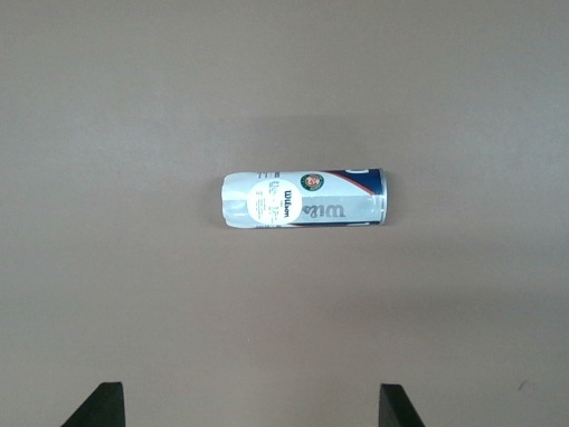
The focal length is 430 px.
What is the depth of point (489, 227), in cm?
61.3
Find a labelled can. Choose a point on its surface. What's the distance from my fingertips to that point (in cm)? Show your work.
Where the fingertips would meet: pixel (252, 408), depth ~ 16.4 cm
Labelled can: pixel (332, 196), depth ~ 54.7 cm
Forward = object depth - fingertip depth = 54.7 - 16.4 = 38.3 cm
Right of the fingertips ~ 7.7 cm
Down from the fingertips ~ -12.4 cm
Total distance = sqrt(forward**2 + right**2 + down**2) = sqrt(38.3**2 + 7.7**2 + (-12.4)**2) = 41.0 cm
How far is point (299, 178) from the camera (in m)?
0.556
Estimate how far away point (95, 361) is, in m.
0.667
